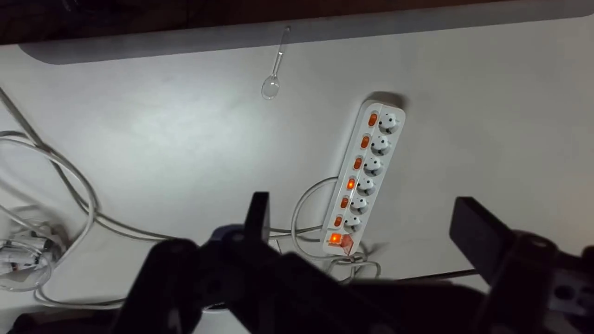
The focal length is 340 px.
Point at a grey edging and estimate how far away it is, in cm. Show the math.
Location: (185, 41)
Endpoints: (305, 19), (307, 41)
Span in pixels = √((307 − 305)² + (41 − 19)²) = 22 px
Physical span ≈ 3.4 cm
Depth = focal length × physical span ÷ span in pixels = 340 × 3.4 ÷ 22 = 52.5 cm
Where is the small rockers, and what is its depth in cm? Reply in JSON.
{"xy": [364, 142], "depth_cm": 60.7}
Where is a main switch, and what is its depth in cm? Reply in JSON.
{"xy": [335, 239], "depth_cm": 69.1}
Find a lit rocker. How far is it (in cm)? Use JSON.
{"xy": [351, 183], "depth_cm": 63.8}
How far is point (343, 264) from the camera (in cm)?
76.5
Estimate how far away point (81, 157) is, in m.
0.60
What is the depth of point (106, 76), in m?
0.55
